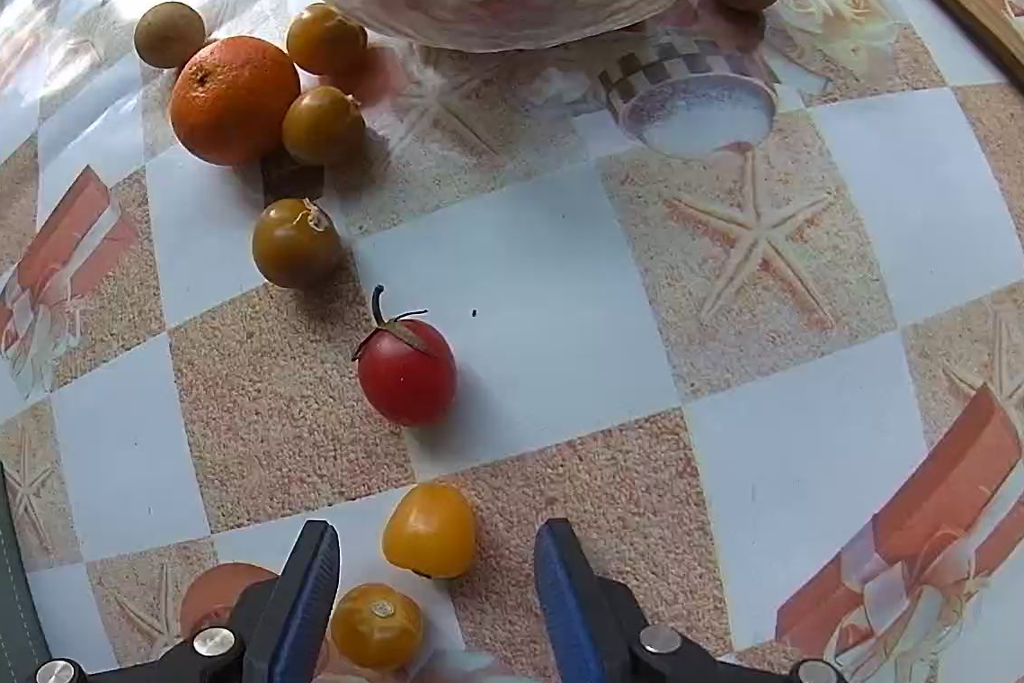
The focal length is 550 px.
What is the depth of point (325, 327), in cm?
14.2
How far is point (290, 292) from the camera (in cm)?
14.5
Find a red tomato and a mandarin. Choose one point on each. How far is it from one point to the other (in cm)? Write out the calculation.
Red tomato: pixel (405, 361), depth ≈ 11.7 cm
Mandarin: pixel (235, 93), depth ≈ 12.0 cm
Gap in the image plane ≈ 8.4 cm
Depth gap = 12.0 - 11.7 = 0.3 cm
Total distance = sqrt(gap in the image plane^2 + depth gap^2) = sqrt(8.4^2 + 0.3^2) = 8.4 cm
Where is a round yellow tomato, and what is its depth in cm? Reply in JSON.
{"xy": [375, 624], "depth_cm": 11.8}
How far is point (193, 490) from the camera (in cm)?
15.2
